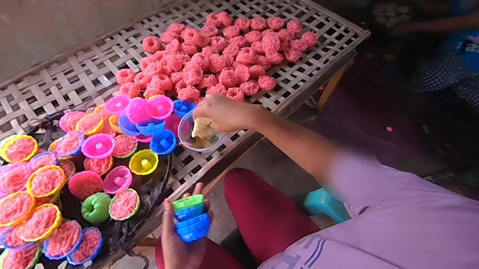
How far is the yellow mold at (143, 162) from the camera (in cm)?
49.5
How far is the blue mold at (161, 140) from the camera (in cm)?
50.0
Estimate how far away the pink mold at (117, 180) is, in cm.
47.1
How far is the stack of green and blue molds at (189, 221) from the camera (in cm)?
39.3
